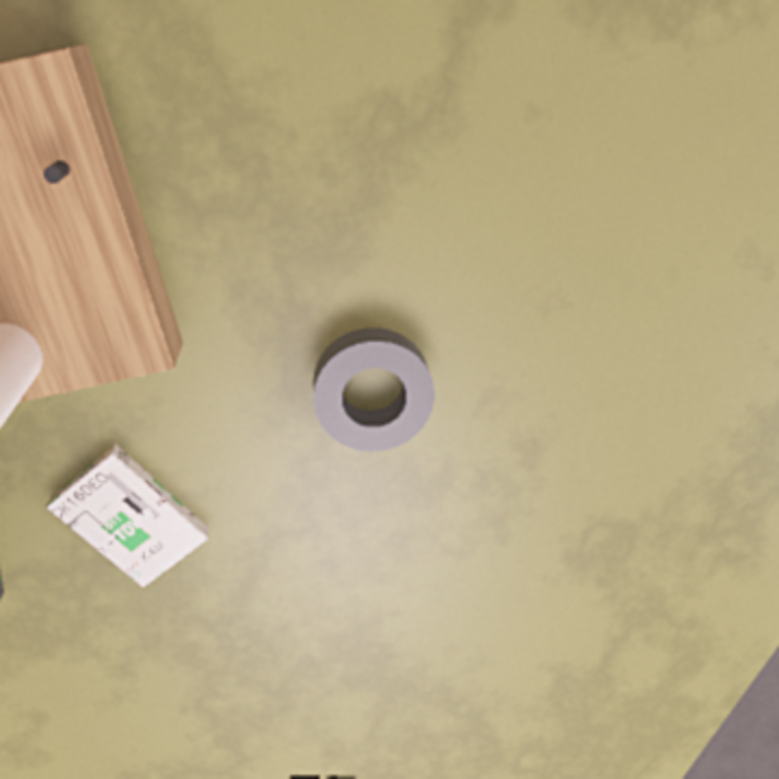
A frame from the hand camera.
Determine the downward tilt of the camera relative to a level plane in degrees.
roughly 64 degrees

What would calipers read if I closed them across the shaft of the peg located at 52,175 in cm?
roughly 0.7 centimeters

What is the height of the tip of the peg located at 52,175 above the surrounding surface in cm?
roughly 1.3 centimeters

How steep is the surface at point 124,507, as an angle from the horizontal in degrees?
roughly 0 degrees

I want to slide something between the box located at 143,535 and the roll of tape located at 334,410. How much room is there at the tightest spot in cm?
roughly 9.0 centimeters

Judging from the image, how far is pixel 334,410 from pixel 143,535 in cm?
roughly 12.4 centimeters

